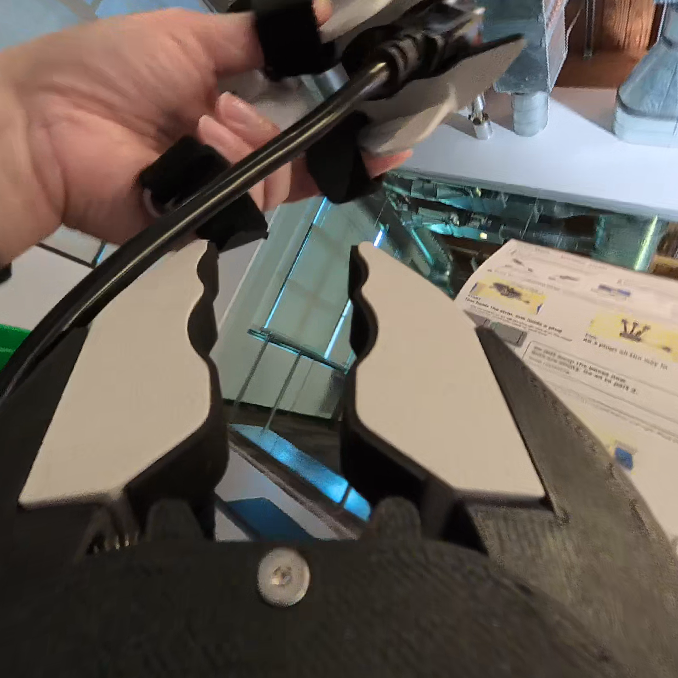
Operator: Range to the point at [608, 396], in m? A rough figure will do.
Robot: 0.49 m or so.
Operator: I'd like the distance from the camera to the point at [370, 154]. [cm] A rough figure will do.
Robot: Somewhere near 16 cm.
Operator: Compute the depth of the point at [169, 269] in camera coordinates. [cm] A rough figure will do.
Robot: That's 11 cm.
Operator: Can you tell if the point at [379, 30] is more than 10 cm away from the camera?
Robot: yes
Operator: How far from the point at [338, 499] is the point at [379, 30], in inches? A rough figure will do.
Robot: Around 133 in, point to point.
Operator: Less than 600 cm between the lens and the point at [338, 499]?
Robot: yes
